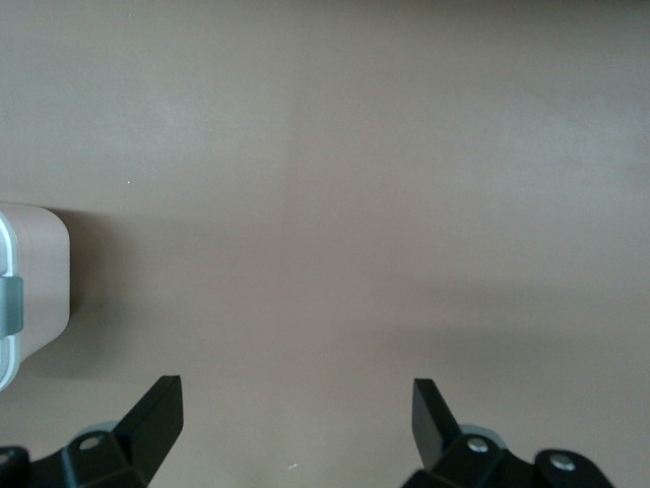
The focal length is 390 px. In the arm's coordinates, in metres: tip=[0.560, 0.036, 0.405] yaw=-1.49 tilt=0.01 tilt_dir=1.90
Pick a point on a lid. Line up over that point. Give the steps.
Lid: pixel (10, 280)
Going straight down, the gripper lands at: (321, 253)
Gap right in the picture ≈ -0.327 m
Gap up in the picture ≈ -0.003 m
Picture right, in the arm's axes = (cos(yaw), sin(yaw)) = (cos(-1.49), sin(-1.49)) = (0.081, -0.997)
Picture up, in the arm's axes = (-sin(yaw), cos(yaw)) = (0.997, 0.081)
Move = gap right * picture right + gap up * picture up = -0.327 * (0.081, -0.997) + (-0.003) * (0.997, 0.081) = (-0.029, 0.326) m
Goal = tip + move = (0.560, 0.036) + (-0.029, 0.326) = (0.531, 0.362) m
Distance to move = sqrt((-0.029)^2 + 0.326^2) = 0.327 m
Lined up to begin with (within 0.02 m)? 0.327 >= 0.02, so no
